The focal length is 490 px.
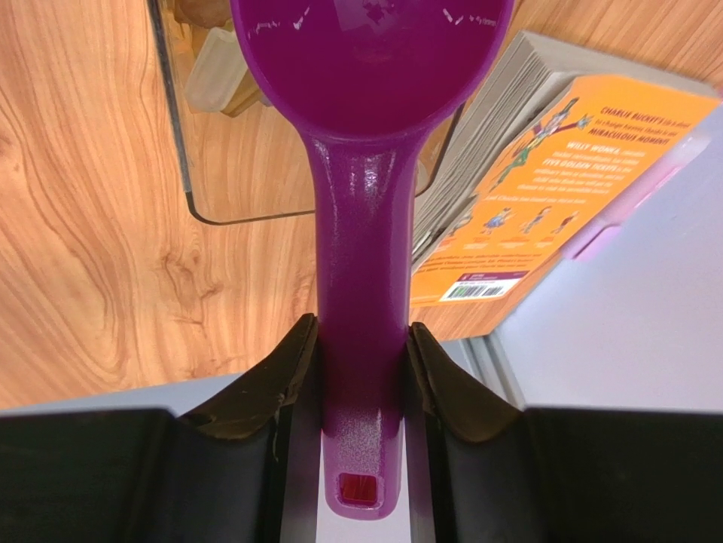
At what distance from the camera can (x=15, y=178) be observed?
0.634 feet

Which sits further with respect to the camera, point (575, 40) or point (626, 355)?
point (626, 355)

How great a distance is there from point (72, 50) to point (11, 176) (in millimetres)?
66

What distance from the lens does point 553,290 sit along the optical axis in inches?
16.91

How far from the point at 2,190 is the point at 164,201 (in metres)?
0.061

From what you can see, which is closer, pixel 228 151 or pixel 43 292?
pixel 228 151

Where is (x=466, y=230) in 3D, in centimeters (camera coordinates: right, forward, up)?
(6.0, 27.8, 2.4)

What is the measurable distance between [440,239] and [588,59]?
10.7 centimetres

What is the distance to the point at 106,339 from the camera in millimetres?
317

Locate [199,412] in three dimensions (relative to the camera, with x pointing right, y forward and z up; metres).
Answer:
(-0.026, 0.079, -0.023)

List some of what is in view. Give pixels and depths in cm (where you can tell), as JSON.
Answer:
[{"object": "purple scoop", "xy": [367, 170]}, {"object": "orange paperback", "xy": [548, 192], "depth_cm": 26.6}, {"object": "small clear tray", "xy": [188, 170]}]

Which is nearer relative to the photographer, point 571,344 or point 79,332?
point 79,332

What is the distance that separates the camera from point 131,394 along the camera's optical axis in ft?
1.313

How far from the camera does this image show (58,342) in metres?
0.305

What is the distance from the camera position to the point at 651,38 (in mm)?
211

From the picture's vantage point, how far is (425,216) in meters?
0.262

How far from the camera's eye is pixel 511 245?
1.017 feet

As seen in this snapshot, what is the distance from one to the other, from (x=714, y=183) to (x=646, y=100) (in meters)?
0.105
